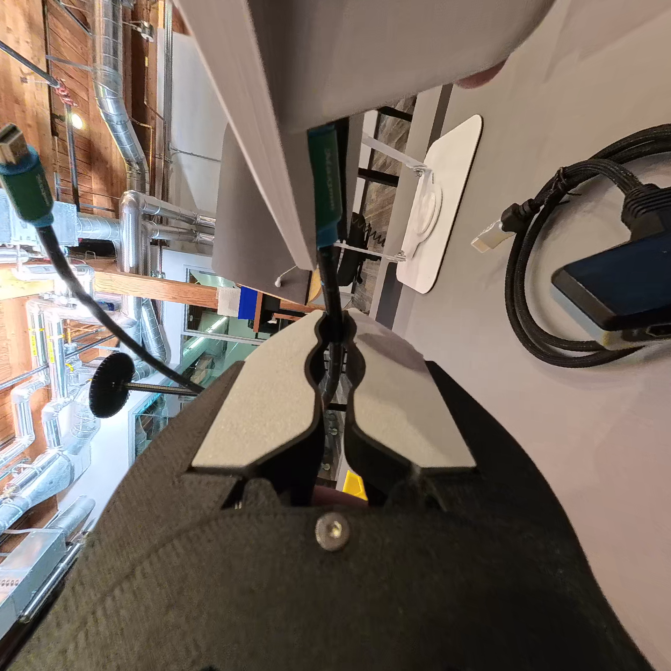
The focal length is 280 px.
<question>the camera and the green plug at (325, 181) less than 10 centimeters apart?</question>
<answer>yep</answer>
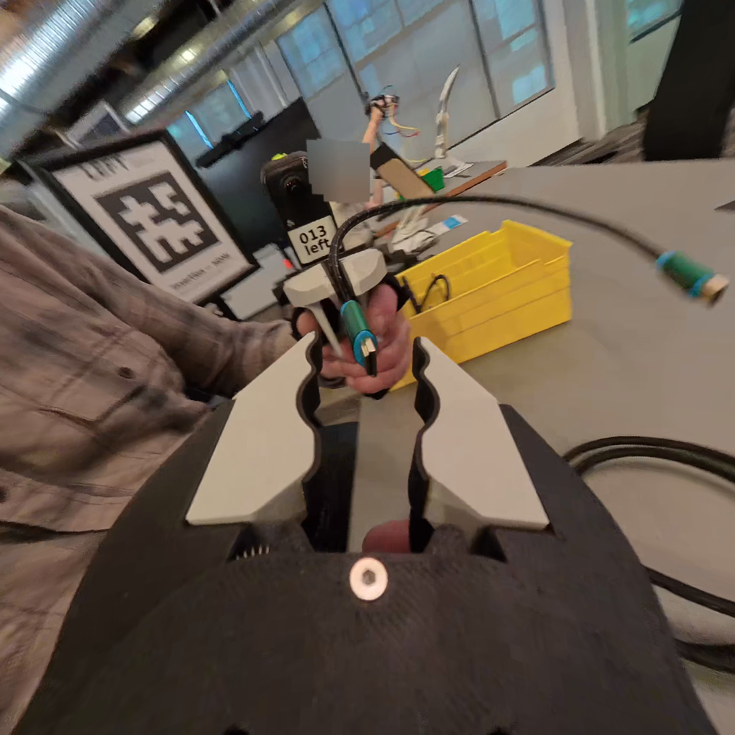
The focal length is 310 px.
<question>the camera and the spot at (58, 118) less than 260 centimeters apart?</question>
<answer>nope</answer>
